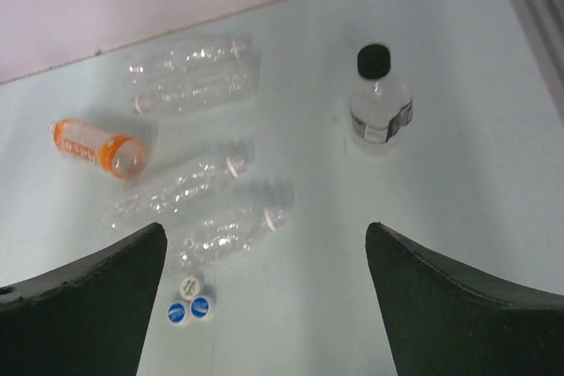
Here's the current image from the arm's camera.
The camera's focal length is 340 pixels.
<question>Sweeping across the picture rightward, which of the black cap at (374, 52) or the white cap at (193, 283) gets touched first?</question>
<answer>the white cap</answer>
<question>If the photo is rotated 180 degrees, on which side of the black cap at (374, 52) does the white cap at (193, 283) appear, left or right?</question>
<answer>right</answer>
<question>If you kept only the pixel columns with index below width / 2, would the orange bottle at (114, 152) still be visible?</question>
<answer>yes</answer>
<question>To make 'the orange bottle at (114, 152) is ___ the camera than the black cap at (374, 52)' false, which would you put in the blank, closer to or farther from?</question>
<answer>closer to</answer>
